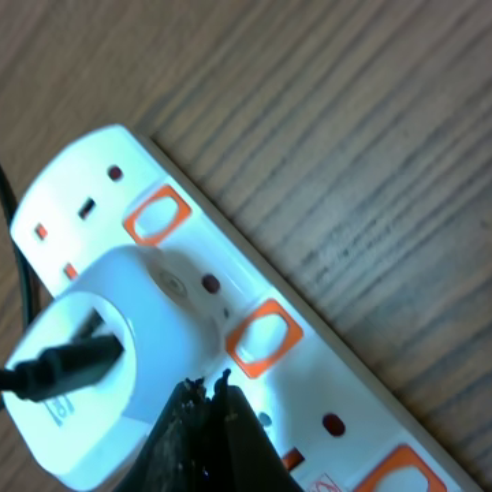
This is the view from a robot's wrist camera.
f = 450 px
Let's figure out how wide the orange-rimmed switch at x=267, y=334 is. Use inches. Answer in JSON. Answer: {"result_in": 0.8}
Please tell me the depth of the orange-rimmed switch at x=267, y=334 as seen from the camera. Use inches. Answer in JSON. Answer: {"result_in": 5.3}
